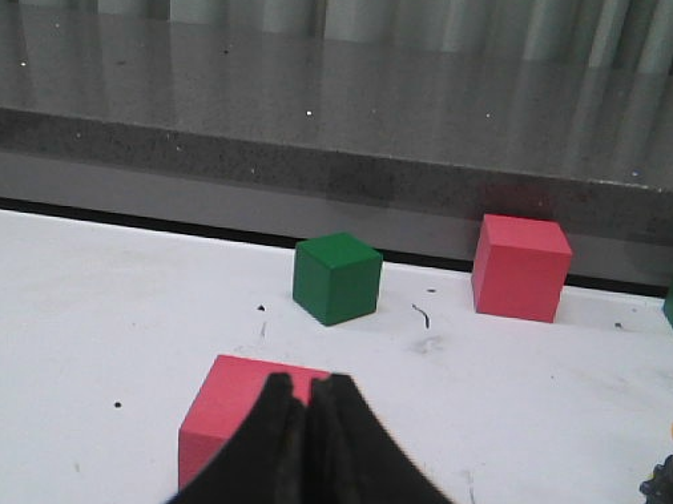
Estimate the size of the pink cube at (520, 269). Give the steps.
Physical size ~ 8.0 cm
Edges: (514, 317), (528, 220)
Size in pixels = sqrt((528 - 514)**2 + (317 - 220)**2) = 98 px
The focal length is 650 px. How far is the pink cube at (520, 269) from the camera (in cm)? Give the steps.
Depth = focal length * physical size / size in pixels = 650 * 8.0 / 98 = 53.1 cm
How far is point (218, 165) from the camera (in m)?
0.570
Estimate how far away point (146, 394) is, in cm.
39.5
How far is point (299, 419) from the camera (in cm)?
11.0
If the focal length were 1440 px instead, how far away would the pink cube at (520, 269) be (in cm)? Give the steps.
Depth = focal length * physical size / size in pixels = 1440 * 8.0 / 98 = 117.6 cm
